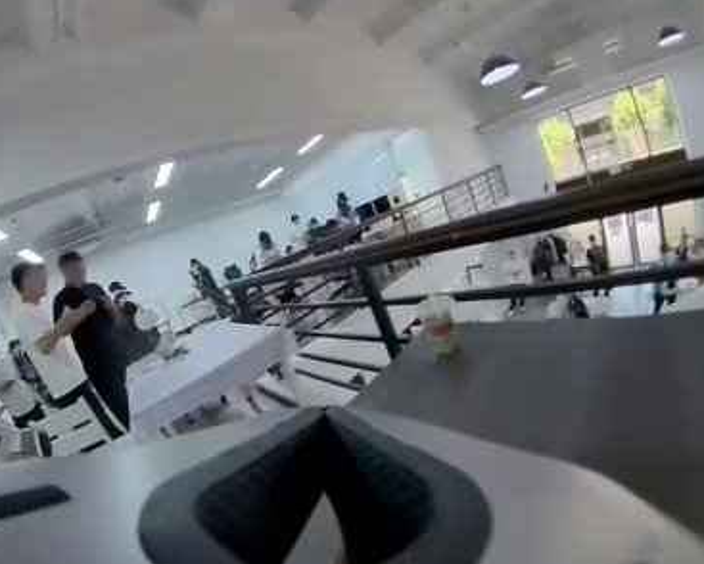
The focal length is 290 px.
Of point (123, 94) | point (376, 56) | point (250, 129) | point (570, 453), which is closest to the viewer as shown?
point (570, 453)

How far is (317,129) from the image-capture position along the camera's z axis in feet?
10.22

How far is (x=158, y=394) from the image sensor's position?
1.15 metres

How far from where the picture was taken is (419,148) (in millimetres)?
4984

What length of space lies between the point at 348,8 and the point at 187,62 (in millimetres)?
2441

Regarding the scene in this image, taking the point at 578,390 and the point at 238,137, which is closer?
the point at 578,390

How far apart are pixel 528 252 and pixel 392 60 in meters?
5.44

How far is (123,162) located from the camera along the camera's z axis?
1.72m

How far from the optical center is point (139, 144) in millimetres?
1814

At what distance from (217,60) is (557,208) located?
10.731 ft

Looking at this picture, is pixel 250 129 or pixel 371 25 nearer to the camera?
pixel 250 129

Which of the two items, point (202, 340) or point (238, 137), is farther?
point (238, 137)

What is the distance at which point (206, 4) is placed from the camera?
194.0cm

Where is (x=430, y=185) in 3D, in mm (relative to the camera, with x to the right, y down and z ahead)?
(1483, -1789, 5191)

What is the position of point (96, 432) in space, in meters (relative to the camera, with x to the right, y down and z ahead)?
(-1.281, 0.796, 1.088)

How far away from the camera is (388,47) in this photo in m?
4.19

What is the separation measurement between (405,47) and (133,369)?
597.5 centimetres

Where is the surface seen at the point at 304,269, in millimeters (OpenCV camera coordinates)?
(-240, -61, 1443)

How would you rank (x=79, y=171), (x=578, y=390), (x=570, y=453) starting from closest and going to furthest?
(x=570, y=453) < (x=578, y=390) < (x=79, y=171)

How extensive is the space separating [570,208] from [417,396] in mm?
569

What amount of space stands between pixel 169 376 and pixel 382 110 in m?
4.30

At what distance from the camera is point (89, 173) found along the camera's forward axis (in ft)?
5.06

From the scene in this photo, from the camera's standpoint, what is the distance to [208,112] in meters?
2.24
